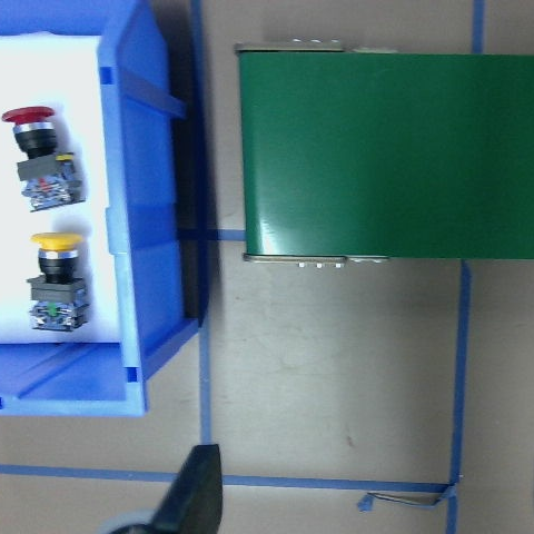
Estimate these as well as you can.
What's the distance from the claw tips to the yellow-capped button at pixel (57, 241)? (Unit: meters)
0.356 meters
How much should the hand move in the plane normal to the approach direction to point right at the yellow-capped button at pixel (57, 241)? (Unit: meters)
left by 0.242 meters, up by 0.050 meters
